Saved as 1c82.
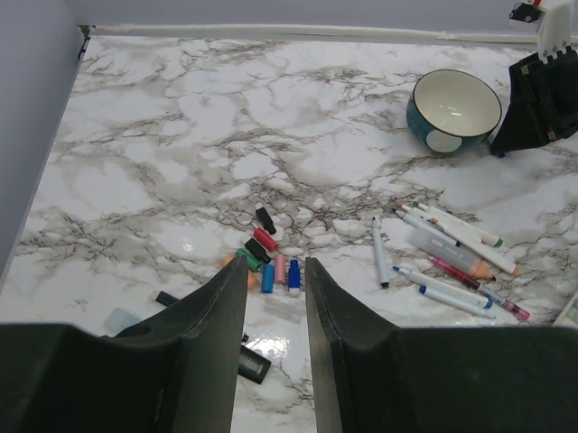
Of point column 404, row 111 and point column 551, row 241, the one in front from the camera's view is point column 551, row 241.
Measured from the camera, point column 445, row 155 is 482 millimetres away.
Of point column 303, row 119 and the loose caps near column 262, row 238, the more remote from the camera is point column 303, row 119.
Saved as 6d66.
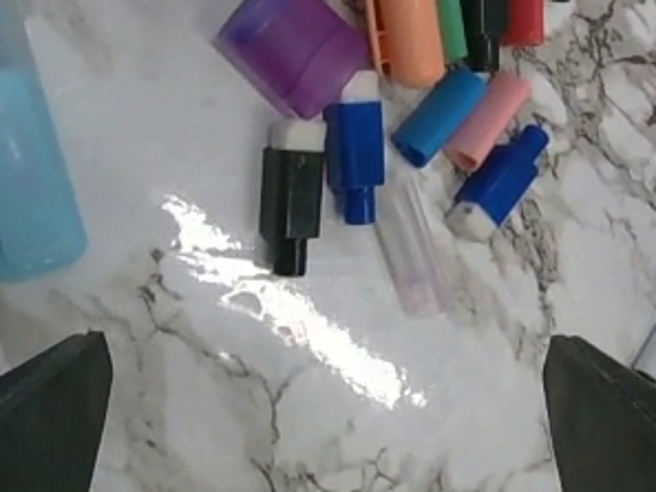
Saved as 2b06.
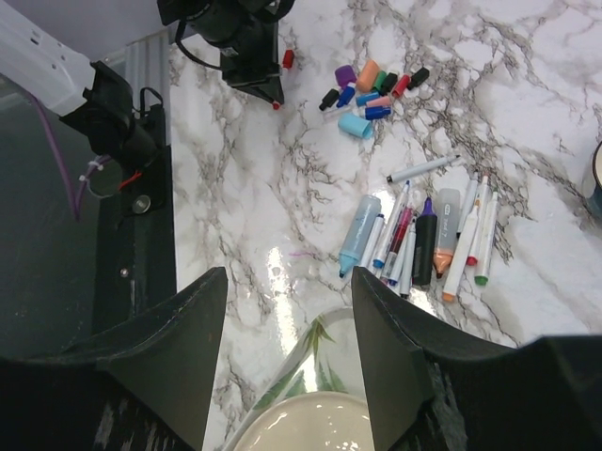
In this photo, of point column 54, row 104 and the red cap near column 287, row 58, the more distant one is the red cap near column 287, row 58.
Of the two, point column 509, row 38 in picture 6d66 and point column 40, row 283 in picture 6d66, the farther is point column 509, row 38 in picture 6d66.
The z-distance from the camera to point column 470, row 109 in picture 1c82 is 482 millimetres.
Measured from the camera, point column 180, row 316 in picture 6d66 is 225 millimetres away.
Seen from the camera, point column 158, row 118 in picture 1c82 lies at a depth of 489 millimetres.
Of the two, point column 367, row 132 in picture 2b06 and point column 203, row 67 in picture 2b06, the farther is point column 203, row 67 in picture 2b06.
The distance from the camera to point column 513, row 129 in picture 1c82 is 432 millimetres.
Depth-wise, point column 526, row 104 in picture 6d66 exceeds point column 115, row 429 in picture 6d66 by 49 millimetres.
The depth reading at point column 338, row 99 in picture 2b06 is 516 millimetres.
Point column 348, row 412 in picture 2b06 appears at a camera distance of 345 millimetres.
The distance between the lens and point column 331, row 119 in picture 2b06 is 508 millimetres.
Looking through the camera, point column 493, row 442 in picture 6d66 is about 282 millimetres away.
